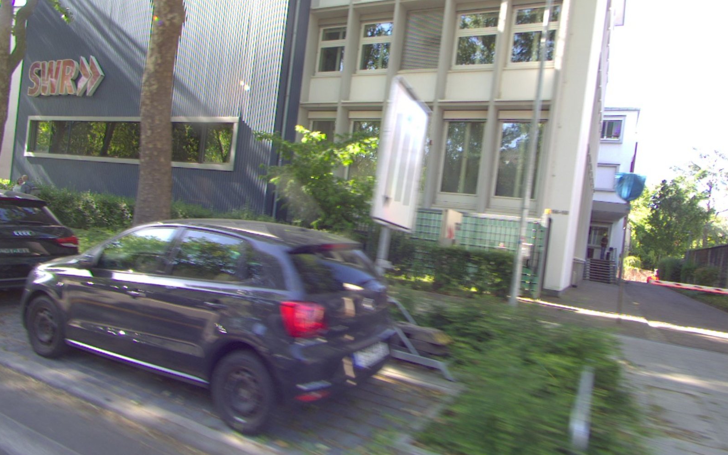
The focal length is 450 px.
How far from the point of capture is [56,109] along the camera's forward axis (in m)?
22.8

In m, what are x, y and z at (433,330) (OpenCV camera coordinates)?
(0.95, 1.36, 6.11)

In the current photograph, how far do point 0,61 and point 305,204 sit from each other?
8135 mm

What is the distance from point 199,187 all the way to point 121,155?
495 cm

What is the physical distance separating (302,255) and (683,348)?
7.89m

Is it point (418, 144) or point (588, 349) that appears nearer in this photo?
point (588, 349)

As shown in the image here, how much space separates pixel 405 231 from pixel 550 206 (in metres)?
8.93

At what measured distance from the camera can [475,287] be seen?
10069mm

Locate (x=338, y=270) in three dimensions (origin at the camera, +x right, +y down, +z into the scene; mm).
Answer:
(-203, 334, 3640)

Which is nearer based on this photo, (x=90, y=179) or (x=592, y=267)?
(x=90, y=179)

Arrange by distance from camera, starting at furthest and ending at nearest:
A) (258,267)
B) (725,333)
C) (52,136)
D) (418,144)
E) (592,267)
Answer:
(592,267)
(52,136)
(725,333)
(418,144)
(258,267)

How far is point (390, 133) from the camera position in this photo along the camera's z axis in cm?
522

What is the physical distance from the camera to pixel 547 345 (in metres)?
4.41

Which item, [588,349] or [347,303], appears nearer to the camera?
[347,303]

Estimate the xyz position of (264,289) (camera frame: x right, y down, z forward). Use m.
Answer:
(-0.72, 0.44, 3.33)

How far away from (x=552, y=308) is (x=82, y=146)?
21.3 m

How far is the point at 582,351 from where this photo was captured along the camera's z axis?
4.74m

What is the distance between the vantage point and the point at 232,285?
11.4 feet

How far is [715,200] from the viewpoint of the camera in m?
46.1

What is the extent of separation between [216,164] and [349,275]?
15.3m

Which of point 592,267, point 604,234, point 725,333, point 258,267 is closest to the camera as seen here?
point 258,267

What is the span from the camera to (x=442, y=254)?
10.2 meters

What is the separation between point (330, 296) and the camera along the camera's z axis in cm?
330
